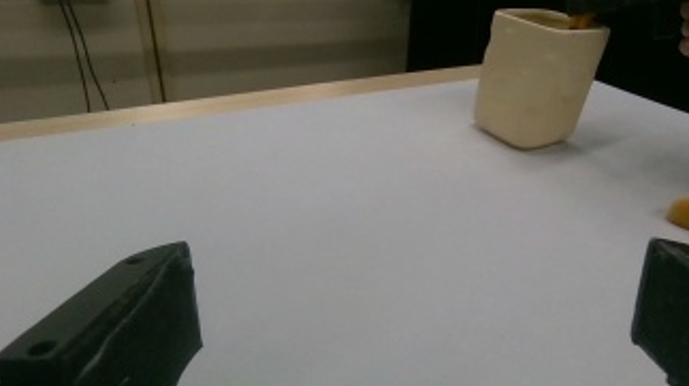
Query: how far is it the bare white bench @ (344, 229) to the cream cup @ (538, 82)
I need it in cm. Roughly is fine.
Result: 22 centimeters.
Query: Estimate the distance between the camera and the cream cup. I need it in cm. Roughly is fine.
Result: 39 centimeters.
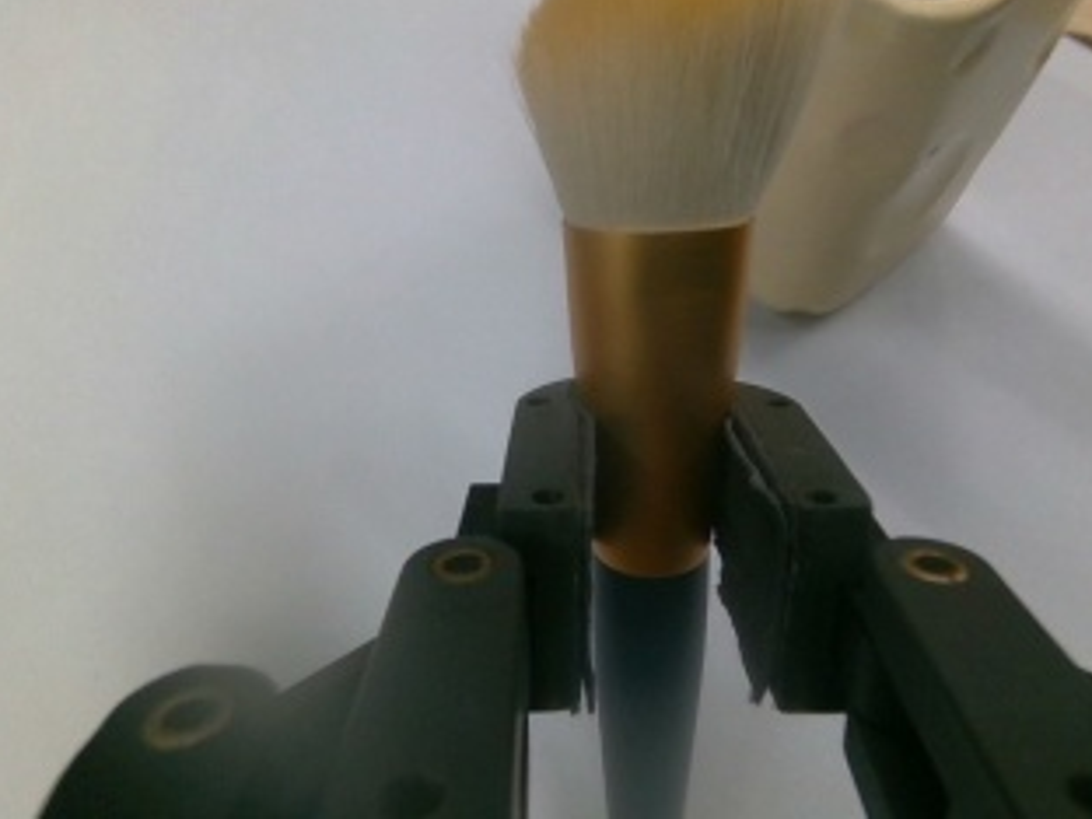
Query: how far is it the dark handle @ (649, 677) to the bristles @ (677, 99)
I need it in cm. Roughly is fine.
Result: 7 centimeters.
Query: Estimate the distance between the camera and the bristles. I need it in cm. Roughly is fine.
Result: 7 centimeters.
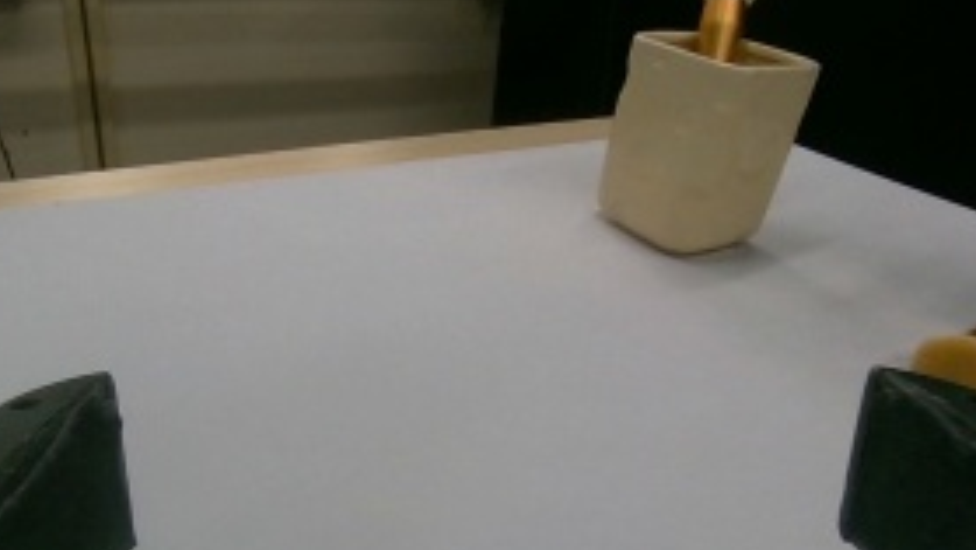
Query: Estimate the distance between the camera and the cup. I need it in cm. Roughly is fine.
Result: 40 centimeters.
